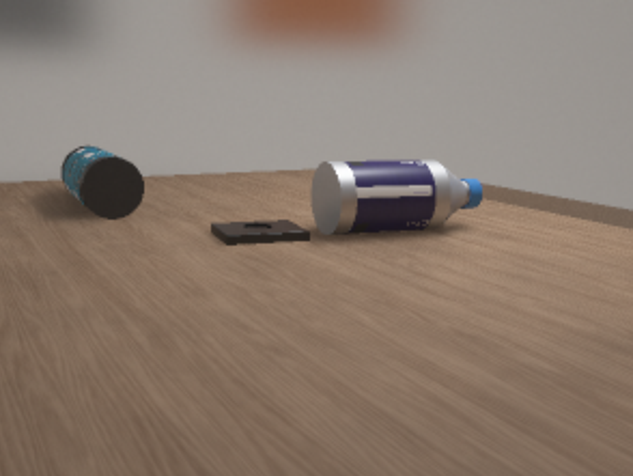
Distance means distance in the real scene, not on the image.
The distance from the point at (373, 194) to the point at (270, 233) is 9.8 cm.
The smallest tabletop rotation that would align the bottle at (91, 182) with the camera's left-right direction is 61 degrees.
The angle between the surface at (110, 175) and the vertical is 0 degrees.
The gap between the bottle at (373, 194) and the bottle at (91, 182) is 16.9 cm.
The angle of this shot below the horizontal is 13 degrees.
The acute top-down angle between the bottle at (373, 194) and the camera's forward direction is 66 degrees.
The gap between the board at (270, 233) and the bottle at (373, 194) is 2.4 cm.
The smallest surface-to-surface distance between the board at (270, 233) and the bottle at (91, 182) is 9.8 cm.
